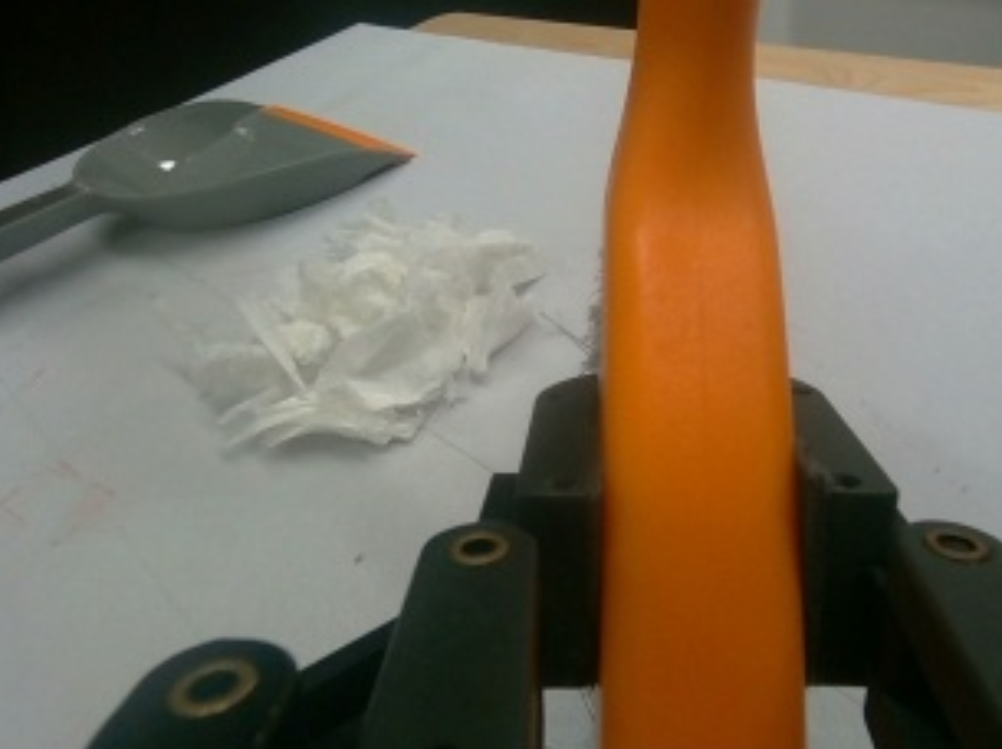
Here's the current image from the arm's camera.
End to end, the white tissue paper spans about 5.2 inches.
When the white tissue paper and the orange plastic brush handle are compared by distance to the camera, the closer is the orange plastic brush handle.
